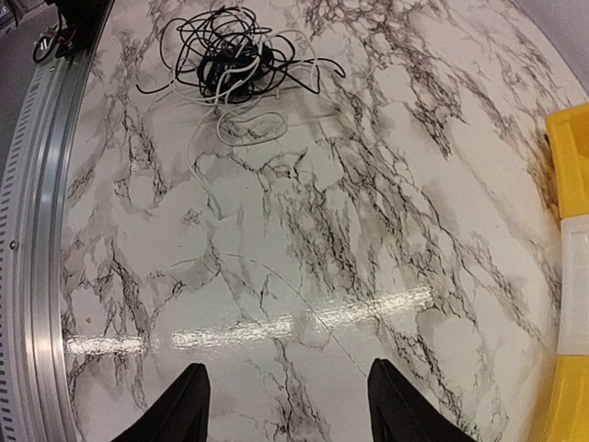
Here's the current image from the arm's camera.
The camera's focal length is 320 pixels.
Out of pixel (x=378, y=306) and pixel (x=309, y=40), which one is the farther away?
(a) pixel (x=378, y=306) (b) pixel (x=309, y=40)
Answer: b
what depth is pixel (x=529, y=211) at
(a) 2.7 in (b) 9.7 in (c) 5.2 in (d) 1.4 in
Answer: b
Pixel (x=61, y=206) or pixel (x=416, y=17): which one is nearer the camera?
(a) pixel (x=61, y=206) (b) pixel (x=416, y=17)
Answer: a
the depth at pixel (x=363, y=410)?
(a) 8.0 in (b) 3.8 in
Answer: a
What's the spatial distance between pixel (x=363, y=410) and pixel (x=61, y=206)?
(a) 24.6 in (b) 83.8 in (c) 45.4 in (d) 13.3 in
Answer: d
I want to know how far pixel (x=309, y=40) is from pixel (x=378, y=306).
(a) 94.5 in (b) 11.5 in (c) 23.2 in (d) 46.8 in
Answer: b
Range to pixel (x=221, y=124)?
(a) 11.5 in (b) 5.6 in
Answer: a
